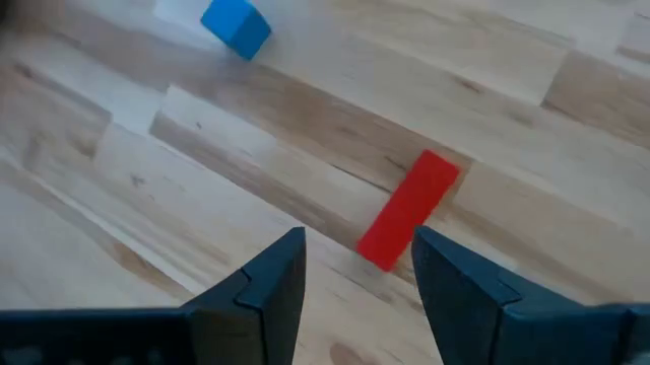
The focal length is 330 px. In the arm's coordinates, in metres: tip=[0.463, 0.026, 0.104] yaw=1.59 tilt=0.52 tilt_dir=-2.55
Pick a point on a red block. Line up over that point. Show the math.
Red block: at (425, 186)
Spot straight below the gripper: (393, 224)
Offset right in the picture ≈ 0.019 m
Offset up in the picture ≈ 0.023 m
Picture right, in the arm's axes = (cos(yaw), sin(yaw)) = (cos(1.59), sin(1.59)) = (-0.019, 1.000)
Picture up, in the arm's axes = (-sin(yaw), cos(yaw)) = (-1.000, -0.019)
Move = offset right × picture right + offset up × picture up = 0.019 × (-0.019, 1.000) + 0.023 × (-1.000, -0.019) = (-0.023, 0.019) m
Goal = tip + move = (0.463, 0.026) + (-0.023, 0.019) = (0.440, 0.045) m
Length of the move = √((-0.023)² + 0.019²) = 0.030 m
Already lined up (within 0.02 m)? 0.030 ≥ 0.02, so no
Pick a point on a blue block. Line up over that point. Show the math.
Blue block: at (234, 20)
Spot straight below the gripper: (393, 224)
Offset right in the picture ≈ -0.100 m
Offset up in the picture ≈ 0.134 m
Picture right, in the arm's axes = (cos(yaw), sin(yaw)) = (cos(1.59), sin(1.59)) = (-0.019, 1.000)
Picture up, in the arm's axes = (-sin(yaw), cos(yaw)) = (-1.000, -0.019)
Move = offset right × picture right + offset up × picture up = -0.100 × (-0.019, 1.000) + 0.134 × (-1.000, -0.019) = (-0.132, -0.103) m
Goal = tip + move = (0.463, 0.026) + (-0.132, -0.103) = (0.331, -0.077) m
Length of the move = √((-0.132)² + (-0.103)²) = 0.167 m
Already lined up (within 0.02 m)? 0.167 ≥ 0.02, so no
